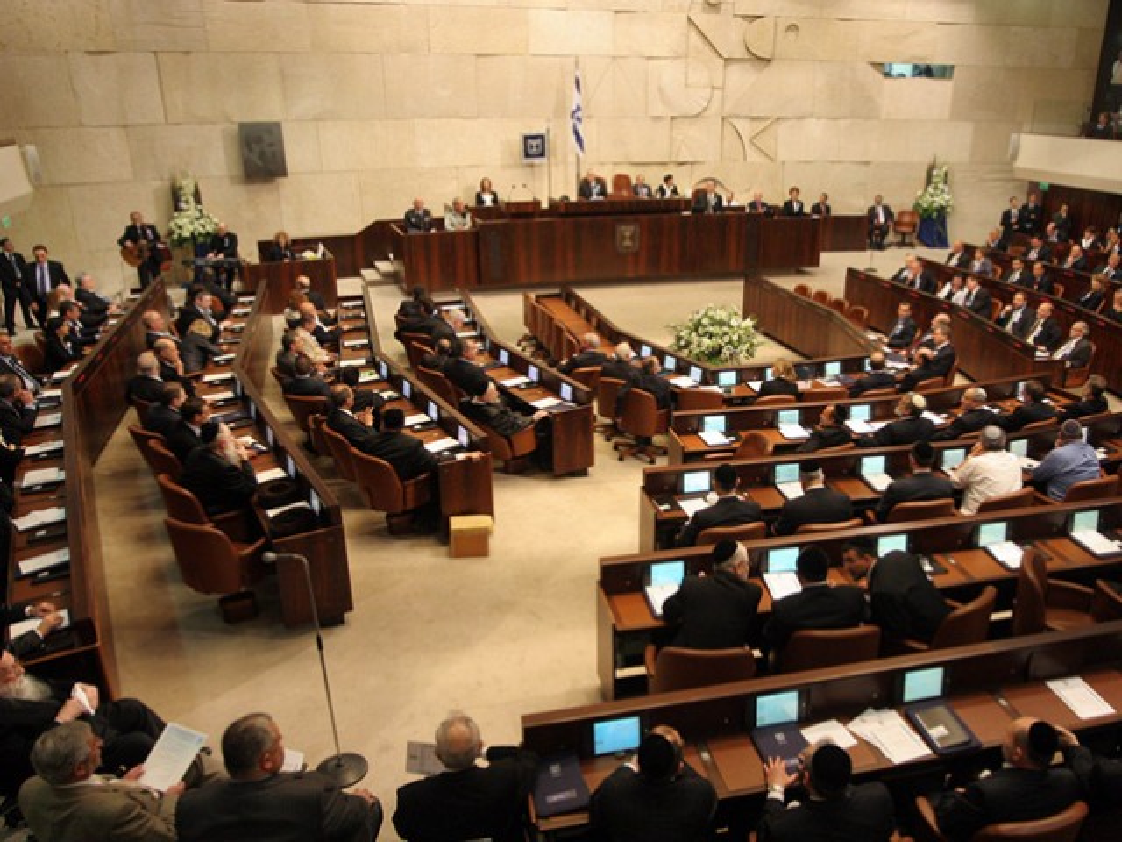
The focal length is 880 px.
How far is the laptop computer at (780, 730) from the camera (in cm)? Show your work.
Edges: (791, 690), (791, 771)
Actual span ≈ 37.3 cm
Span in the image = 771 - 690 = 81 px
Depth = focal length · actual span / span in the image = 880 · 37.3 / 81 = 405.2 cm
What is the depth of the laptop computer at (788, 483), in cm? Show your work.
Edges: (788, 462), (788, 499)
Actual span ≈ 28.6 cm
Span in the image = 499 - 462 = 37 px
Depth = focal length · actual span / span in the image = 880 · 28.6 / 37 = 680.2 cm
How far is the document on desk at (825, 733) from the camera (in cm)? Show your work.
Edges: (800, 732), (856, 739)
Actual span ≈ 25.7 cm
Span in the image = √((856 - 800)² + (739 - 732)²) = 56 px
Depth = focal length · actual span / span in the image = 880 · 25.7 / 56 = 403.9 cm
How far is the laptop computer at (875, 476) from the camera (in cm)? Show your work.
Edges: (879, 455), (879, 493)
Actual span ≈ 30.1 cm
Span in the image = 493 - 455 = 38 px
Depth = focal length · actual span / span in the image = 880 · 30.1 / 38 = 697.1 cm
